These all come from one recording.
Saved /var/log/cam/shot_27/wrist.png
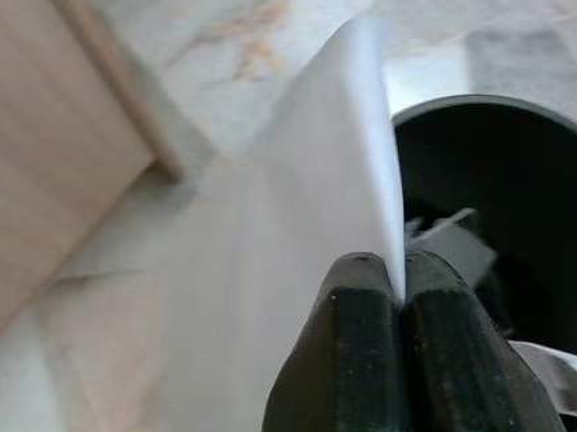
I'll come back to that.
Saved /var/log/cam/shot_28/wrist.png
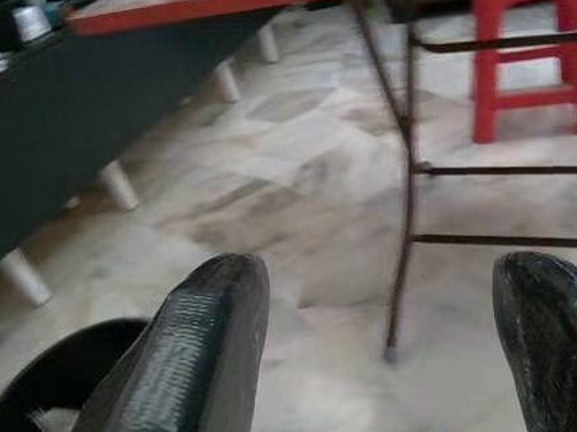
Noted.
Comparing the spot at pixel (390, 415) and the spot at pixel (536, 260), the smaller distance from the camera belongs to the spot at pixel (536, 260).
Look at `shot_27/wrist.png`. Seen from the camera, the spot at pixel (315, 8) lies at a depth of 826mm.
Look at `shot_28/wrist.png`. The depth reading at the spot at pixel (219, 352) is 66mm.
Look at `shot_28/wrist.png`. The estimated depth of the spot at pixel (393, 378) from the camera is 948mm.
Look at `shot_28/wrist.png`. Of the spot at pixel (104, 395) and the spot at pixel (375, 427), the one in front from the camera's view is the spot at pixel (104, 395).
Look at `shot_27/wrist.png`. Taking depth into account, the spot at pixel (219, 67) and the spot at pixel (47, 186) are 365mm apart.
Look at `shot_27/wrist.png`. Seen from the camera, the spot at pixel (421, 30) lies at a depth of 809mm.
